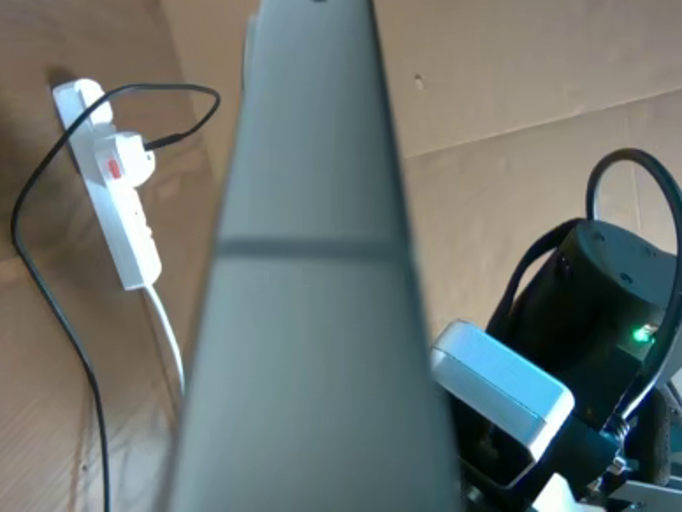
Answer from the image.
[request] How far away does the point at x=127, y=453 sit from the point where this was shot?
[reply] 0.494 m
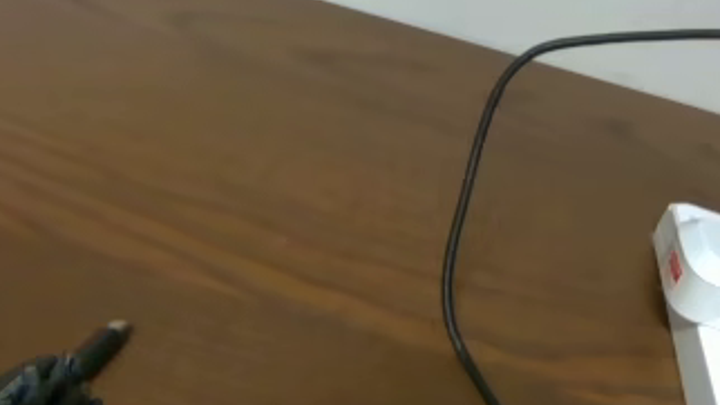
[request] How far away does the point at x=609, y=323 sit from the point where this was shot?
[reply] 0.357 m
